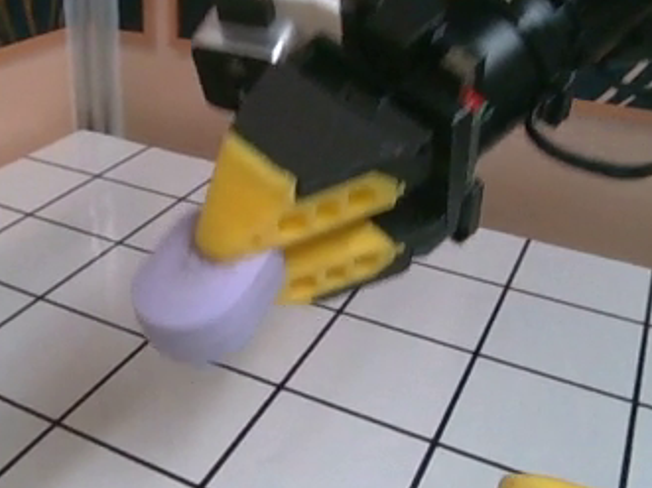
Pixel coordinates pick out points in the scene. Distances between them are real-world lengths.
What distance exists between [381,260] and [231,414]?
223mm

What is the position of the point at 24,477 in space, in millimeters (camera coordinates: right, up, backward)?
(-164, -128, -409)

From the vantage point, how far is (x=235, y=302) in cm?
23.8

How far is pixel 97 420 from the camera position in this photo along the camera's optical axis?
17.94 inches

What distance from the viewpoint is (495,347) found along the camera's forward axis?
0.560 m

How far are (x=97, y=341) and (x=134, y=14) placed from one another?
0.457 m

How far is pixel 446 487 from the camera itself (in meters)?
0.440

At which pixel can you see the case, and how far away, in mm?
(207,307), 237 mm

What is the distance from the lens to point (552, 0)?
28.9 cm

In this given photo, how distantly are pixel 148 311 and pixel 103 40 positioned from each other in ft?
2.259

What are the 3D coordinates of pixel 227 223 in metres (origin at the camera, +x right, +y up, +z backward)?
(-0.032, 0.007, -0.247)

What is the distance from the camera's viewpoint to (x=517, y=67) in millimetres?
279

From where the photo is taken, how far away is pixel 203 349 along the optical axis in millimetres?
239

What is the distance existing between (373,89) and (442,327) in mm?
343

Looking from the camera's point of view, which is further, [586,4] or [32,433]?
[32,433]

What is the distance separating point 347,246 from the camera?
0.915 feet

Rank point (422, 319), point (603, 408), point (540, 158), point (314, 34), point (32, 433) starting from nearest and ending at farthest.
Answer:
point (314, 34)
point (32, 433)
point (603, 408)
point (422, 319)
point (540, 158)

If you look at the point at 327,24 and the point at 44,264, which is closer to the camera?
the point at 327,24
